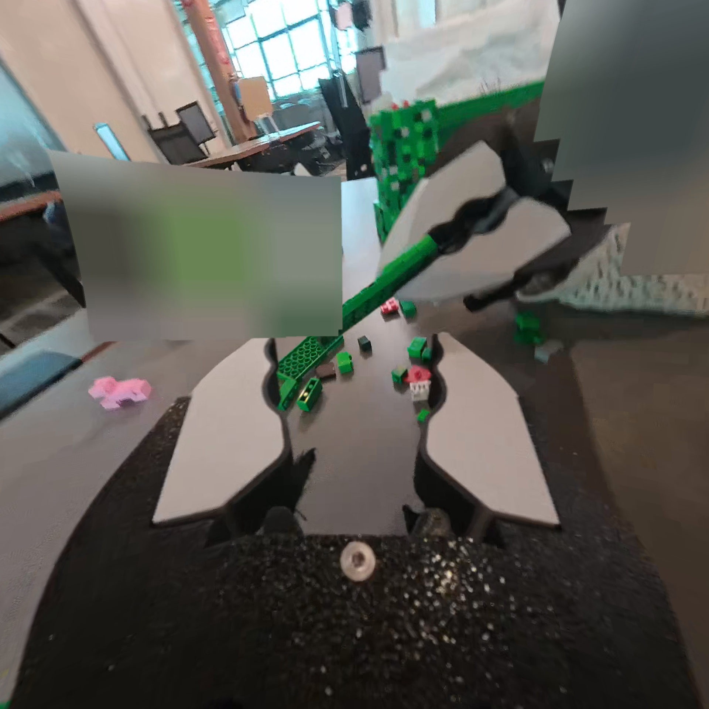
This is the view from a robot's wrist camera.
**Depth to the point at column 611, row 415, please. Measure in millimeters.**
171 mm

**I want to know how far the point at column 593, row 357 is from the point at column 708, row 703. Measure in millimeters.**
162 mm

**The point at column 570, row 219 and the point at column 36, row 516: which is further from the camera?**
the point at column 36, row 516

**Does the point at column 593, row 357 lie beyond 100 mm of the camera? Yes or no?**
yes

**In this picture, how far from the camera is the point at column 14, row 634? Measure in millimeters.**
149 mm

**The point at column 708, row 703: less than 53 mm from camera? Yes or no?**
no

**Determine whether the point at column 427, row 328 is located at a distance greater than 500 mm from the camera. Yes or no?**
no

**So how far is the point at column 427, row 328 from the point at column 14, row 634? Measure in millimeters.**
309 mm

